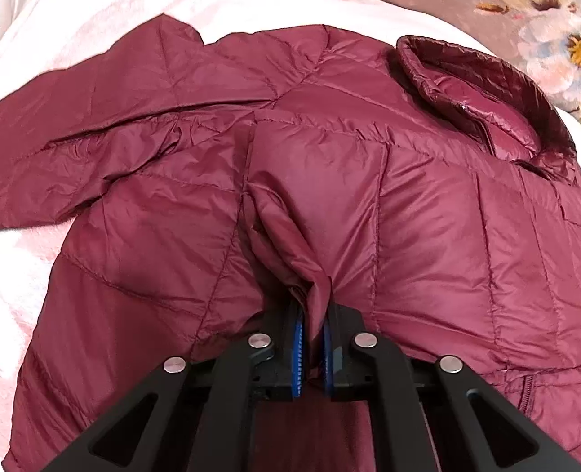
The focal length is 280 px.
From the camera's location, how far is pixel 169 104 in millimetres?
137

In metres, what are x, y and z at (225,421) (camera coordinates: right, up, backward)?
(-0.015, -0.041, -0.050)

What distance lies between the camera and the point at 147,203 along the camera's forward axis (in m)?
0.115

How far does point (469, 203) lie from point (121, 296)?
0.602 ft

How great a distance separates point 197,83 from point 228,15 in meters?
0.135

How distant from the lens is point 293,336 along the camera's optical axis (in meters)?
0.084

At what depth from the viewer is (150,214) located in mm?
113

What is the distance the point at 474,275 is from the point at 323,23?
276 mm

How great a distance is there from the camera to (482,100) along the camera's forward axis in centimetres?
21.8

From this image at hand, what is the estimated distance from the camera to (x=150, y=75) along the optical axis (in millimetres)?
142

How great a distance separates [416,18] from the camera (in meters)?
0.290

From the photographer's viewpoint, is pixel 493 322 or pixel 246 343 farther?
pixel 493 322

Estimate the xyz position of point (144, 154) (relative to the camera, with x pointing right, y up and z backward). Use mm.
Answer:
(-76, 40, -125)

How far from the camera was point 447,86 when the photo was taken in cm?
21.4

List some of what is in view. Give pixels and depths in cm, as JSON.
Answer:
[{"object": "dark red puffy jacket", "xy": [402, 202], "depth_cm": 13.0}]

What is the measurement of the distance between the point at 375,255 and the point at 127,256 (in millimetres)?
108

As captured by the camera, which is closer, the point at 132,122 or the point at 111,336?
the point at 111,336

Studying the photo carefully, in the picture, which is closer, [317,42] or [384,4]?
[317,42]
